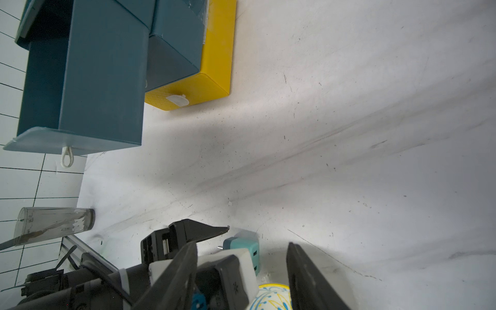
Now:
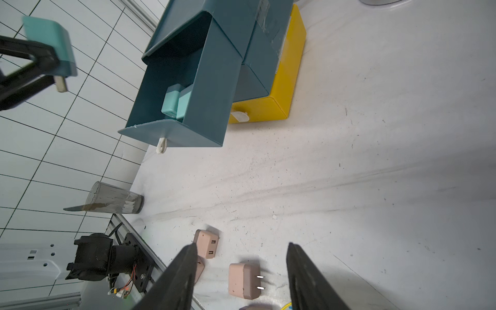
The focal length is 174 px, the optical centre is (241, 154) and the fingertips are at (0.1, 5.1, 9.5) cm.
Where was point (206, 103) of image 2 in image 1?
[100, 94]
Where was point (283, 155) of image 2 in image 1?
[230, 137]
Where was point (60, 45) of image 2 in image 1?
out of view
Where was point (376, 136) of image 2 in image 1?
[314, 101]
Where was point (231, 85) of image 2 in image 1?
[137, 66]
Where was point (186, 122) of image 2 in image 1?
[66, 127]
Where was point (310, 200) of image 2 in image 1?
[262, 179]
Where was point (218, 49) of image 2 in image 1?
[104, 17]
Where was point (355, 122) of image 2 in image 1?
[295, 89]
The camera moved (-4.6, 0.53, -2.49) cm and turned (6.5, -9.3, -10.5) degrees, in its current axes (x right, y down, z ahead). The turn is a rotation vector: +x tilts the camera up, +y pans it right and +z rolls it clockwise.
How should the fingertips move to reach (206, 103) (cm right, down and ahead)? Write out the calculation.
In image 1: (100, 94)
Lens distortion: small
Corrected for the turn = (100, 94) rotated by (-6.5, 9.3, 10.5) degrees = (155, 101)
Disparity in x = 155 - 206 = -51 px
Pixels from centre = 155 - 241 = -86 px
Depth = (focal length · move right - pixels from centre · move ahead) / disparity = (174 · (-4.6) - (-86) · (-2.49)) / (-51) = (-800.4 - 214.14) / (-51) = -1014.54 / (-51) = 19.9 cm
Right of the camera ≈ -4.1 cm
Down from the camera ≈ -5.4 cm
From the fingertips = (right, down, depth) - fingertips = (-4.1, -5.4, 19.9) - (0.1, 5.1, 9.5) = (-4.2, -10.5, 10.4) cm
Would the fingertips close on that exact spot? no
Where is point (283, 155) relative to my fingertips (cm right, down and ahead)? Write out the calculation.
In image 1: (230, 137)
Lens distortion: small
Corrected for the turn = (230, 137) rotated by (-6.5, 9.3, 10.5) degrees = (260, 158)
Disparity in x = 260 - 283 = -23 px
Pixels from centre = 260 - 241 = 19 px
Depth = (focal length · move right - pixels from centre · move ahead) / disparity = (174 · (-4.6) - 19 · (-2.49)) / (-23) = (-800.4 - (-47.31)) / (-23) = -753.09 / (-23) = 32.7 cm
Right of the camera = (x - centre x) · depth / focal length = (283 - 241) · 32.7 / 174 = 7.9 cm
Down from the camera = (y - centre y) · depth / focal length = (155 - 154) · 32.7 / 174 = 0.2 cm
From the fingertips = (right, down, depth) - fingertips = (7.9, 0.2, 32.7) - (0.1, 5.1, 9.5) = (7.8, -4.9, 23.2) cm
Would the fingertips close on that exact spot? no
